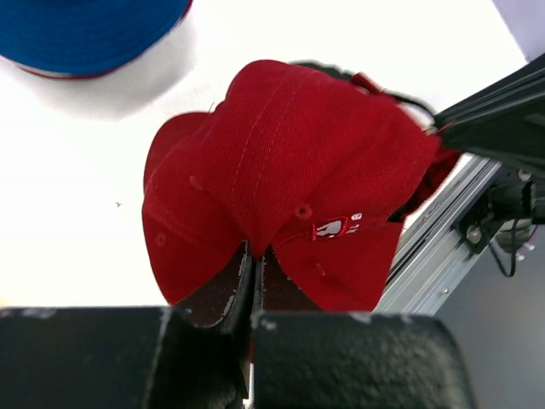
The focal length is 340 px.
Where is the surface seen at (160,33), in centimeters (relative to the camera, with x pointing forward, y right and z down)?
(29.0, -9.6, -15.2)

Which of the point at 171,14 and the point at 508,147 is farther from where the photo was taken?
the point at 171,14

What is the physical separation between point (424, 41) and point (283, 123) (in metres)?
0.522

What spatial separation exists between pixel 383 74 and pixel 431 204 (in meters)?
0.216

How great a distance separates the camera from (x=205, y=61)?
422 millimetres

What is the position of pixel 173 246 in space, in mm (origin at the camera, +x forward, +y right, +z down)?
(166, -48, 19)

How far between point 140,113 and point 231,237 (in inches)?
11.84

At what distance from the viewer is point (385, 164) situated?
0.488 ft

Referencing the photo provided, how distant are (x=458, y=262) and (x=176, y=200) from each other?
0.524 metres

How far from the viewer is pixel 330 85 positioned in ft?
0.502

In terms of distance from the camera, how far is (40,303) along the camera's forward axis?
35.2 centimetres

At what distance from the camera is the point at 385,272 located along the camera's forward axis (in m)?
0.193

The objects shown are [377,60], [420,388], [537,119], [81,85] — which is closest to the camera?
[420,388]

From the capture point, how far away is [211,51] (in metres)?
0.425

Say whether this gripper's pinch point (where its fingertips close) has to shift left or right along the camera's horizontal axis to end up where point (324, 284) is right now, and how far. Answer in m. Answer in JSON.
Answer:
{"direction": "right", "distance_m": 0.033}

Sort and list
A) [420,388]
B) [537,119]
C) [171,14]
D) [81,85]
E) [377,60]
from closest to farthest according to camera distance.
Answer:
[420,388] → [537,119] → [171,14] → [81,85] → [377,60]

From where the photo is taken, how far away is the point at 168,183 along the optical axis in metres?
0.163

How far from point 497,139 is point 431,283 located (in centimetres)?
42.4

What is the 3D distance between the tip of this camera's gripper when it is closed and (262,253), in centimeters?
2.5

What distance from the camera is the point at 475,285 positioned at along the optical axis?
1.801 ft

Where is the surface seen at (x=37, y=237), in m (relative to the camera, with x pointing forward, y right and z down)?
(0.354, -0.249, 0.031)

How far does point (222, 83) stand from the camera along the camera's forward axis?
42.8cm

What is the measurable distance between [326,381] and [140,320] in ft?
0.060

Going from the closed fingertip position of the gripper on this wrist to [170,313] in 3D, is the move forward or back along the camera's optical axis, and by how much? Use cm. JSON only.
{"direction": "back", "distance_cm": 11.4}

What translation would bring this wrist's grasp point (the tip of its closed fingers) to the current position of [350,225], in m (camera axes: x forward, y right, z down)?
(0.010, 0.043, -0.009)

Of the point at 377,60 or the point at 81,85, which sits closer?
the point at 81,85

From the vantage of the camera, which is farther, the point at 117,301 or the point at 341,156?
the point at 117,301
